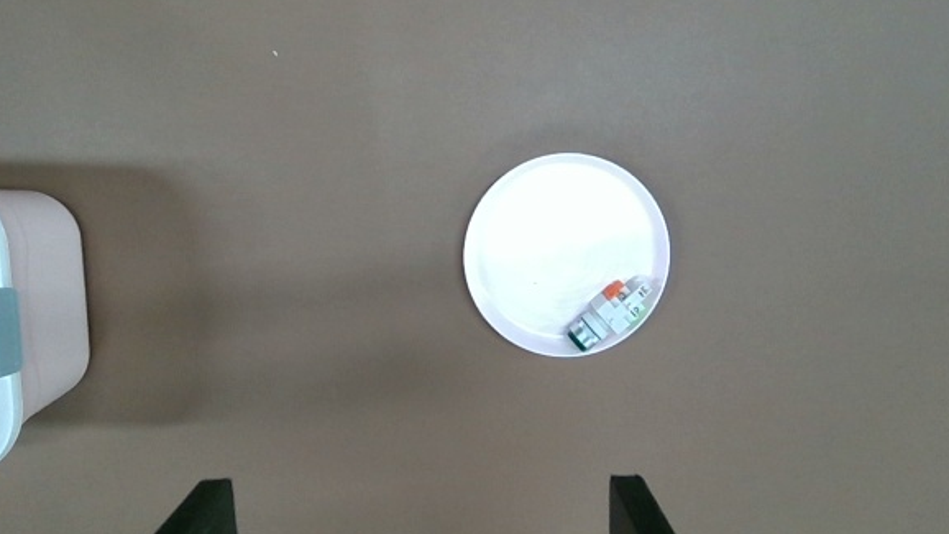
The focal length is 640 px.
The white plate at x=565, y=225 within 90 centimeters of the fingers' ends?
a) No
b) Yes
b

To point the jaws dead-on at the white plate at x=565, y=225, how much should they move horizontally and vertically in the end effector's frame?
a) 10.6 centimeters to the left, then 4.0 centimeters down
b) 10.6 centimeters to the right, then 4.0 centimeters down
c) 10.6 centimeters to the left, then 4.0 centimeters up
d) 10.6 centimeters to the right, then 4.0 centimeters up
d

